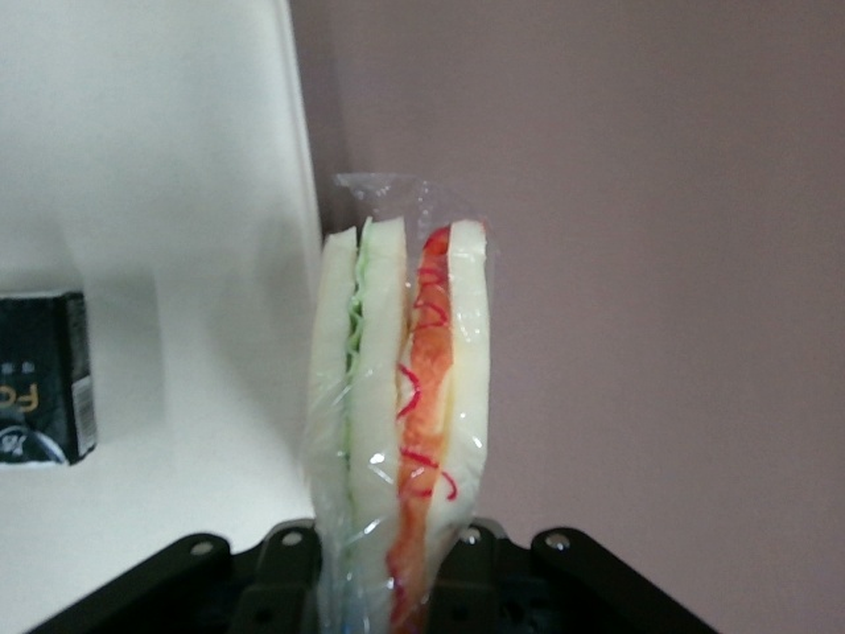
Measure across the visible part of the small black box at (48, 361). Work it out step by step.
Physical span ~ 7.2 cm
Edge pixels: (48, 292), (48, 464)
Apparent span = 464 - 292 = 172 px
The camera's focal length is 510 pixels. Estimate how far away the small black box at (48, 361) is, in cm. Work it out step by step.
Distance = focal length * physical span / apparent span = 510 * 7.2 / 172 = 21.3 cm
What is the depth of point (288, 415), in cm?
25.9
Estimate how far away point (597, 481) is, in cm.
31.1
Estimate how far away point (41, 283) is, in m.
0.23
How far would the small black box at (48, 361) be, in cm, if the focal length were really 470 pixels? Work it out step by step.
Distance = focal length * physical span / apparent span = 470 * 7.2 / 172 = 19.7 cm
